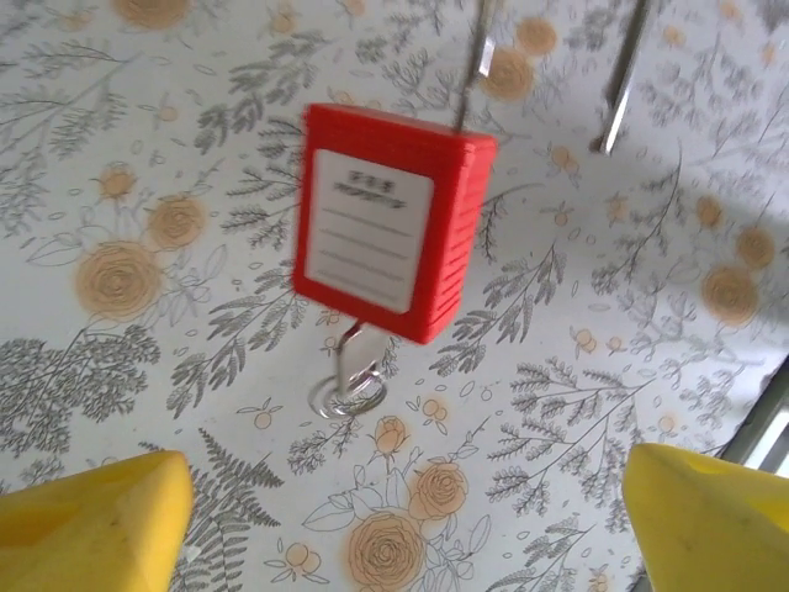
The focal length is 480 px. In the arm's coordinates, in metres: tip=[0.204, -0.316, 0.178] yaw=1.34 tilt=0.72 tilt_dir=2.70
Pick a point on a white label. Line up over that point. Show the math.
White label: at (370, 228)
Where the gripper would land: (352, 440)
Offset right in the picture ≈ -0.008 m, after correcting for the viewing angle (in raw pixels, the point is right of the landing spot)
Offset up in the picture ≈ 0.050 m
Picture right, in the arm's axes = (cos(yaw), sin(yaw)) = (cos(1.34), sin(1.34)) = (0.229, 0.973)
Picture up, in the arm's axes = (-sin(yaw), cos(yaw)) = (-0.973, 0.229)
Move = offset right * picture right + offset up * picture up = -0.008 * (0.229, 0.973) + 0.050 * (-0.973, 0.229) = (-0.050, 0.004) m
New position = tip + move = (0.204, -0.316) + (-0.050, 0.004) = (0.154, -0.312) m
Distance to move = sqrt((-0.050)^2 + 0.004^2) = 0.050 m
Already lined up (within 0.02 m)? 0.050 >= 0.02, so no
